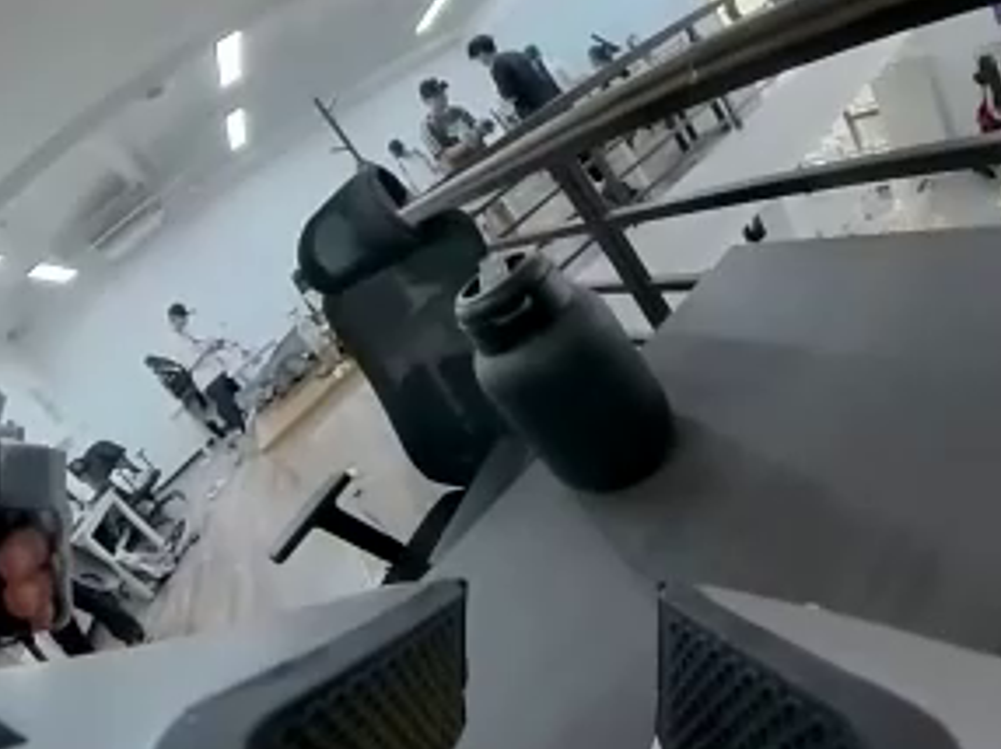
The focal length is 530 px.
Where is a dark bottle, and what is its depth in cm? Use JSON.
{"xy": [565, 379], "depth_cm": 43.3}
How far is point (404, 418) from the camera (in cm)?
115.2
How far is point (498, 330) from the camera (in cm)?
42.6
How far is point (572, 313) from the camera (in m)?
0.43
